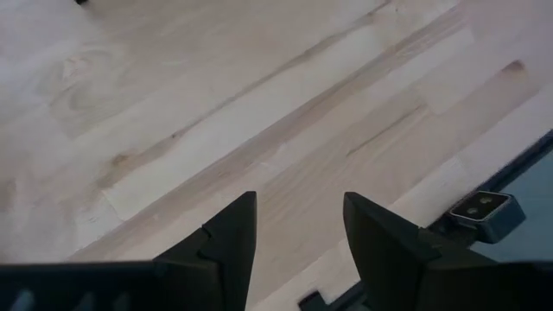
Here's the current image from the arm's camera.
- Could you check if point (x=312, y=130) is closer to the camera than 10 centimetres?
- No
